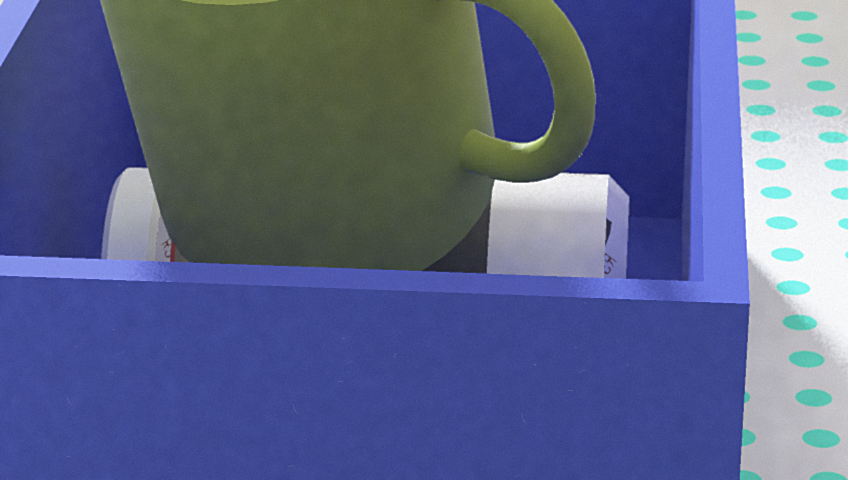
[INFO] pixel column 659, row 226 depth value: 89.8 cm
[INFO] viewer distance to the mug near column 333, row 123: 64.9 cm
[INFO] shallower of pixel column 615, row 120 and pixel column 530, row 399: pixel column 530, row 399
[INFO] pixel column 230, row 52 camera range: 63.1 cm
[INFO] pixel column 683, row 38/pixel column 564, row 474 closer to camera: pixel column 564, row 474
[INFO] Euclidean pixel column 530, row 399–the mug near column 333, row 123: 8.8 cm
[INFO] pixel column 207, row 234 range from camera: 68.7 cm
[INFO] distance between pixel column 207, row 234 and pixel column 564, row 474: 12.5 cm
